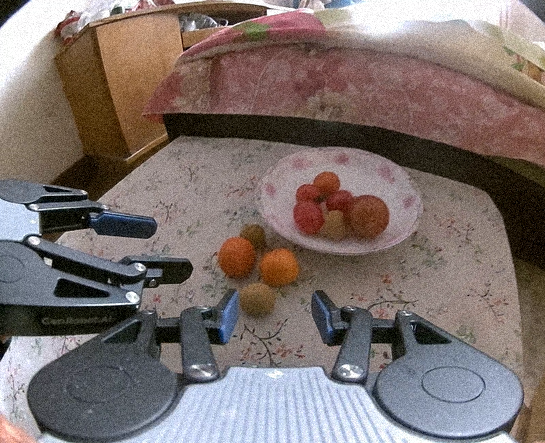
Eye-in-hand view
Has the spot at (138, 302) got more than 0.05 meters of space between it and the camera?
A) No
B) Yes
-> B) Yes
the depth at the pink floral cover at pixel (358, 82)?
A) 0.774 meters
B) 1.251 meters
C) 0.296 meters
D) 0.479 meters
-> C) 0.296 meters
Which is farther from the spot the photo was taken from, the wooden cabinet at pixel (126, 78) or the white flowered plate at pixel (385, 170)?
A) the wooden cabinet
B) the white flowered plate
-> A) the wooden cabinet
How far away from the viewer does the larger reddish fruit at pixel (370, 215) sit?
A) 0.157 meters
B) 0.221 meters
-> B) 0.221 meters
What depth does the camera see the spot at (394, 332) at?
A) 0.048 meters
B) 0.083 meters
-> B) 0.083 meters
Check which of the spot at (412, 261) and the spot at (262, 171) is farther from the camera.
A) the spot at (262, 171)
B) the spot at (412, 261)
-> A) the spot at (262, 171)
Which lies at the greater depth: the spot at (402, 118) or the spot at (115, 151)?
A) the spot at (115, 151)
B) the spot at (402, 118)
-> A) the spot at (115, 151)
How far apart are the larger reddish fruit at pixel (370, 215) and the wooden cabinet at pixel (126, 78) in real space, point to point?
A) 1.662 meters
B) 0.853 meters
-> B) 0.853 meters
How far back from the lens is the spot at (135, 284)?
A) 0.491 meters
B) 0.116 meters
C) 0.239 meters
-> B) 0.116 meters
